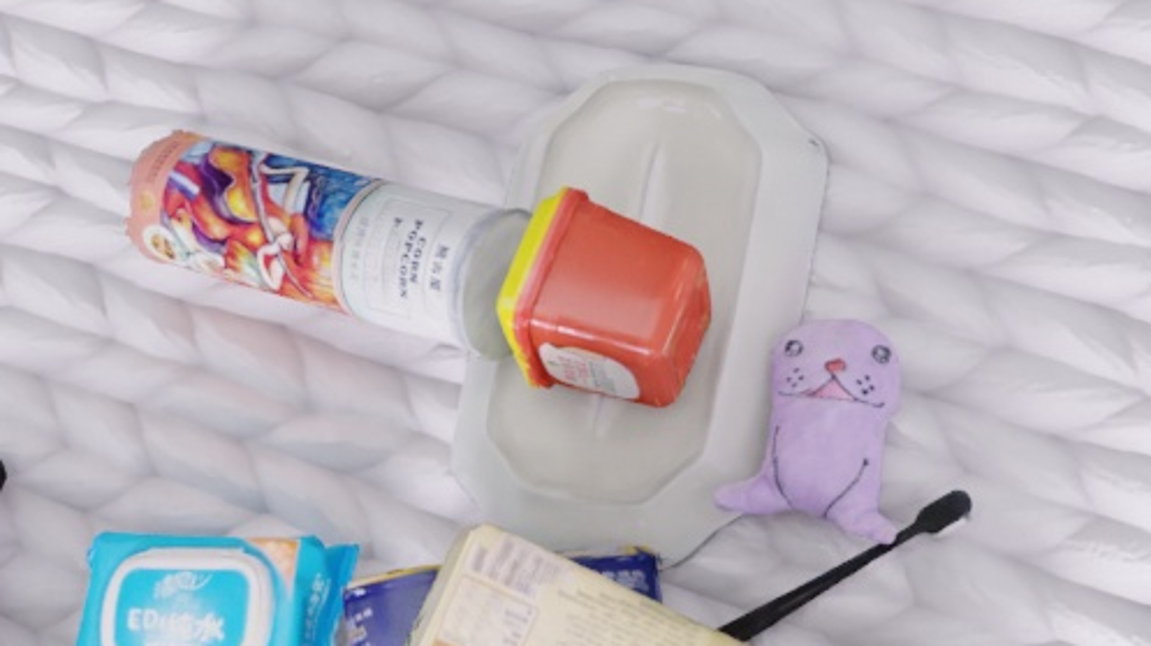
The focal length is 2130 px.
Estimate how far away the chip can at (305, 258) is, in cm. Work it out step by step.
Edges: (129, 197), (503, 282)
Actual size parallel to the image plane ≈ 18.6 cm
Apparent size = √((503 − 129)² + (282 − 197)²) = 384 px
Depth = focal length × actual size / apparent size = 2130 × 18.6 / 384 = 103.2 cm
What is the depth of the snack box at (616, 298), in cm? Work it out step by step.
Edges: (507, 268), (698, 354)
Actual size parallel to the image plane ≈ 9.4 cm
Apparent size = √((698 − 507)² + (354 − 268)²) = 209 px
Depth = focal length × actual size / apparent size = 2130 × 9.4 / 209 = 95.8 cm
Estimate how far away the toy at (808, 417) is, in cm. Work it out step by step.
Edges: (849, 319), (850, 534)
Actual size parallel to the image plane ≈ 9.9 cm
Apparent size = √((850 − 849)² + (534 − 319)²) = 215 px
Depth = focal length × actual size / apparent size = 2130 × 9.9 / 215 = 98.1 cm
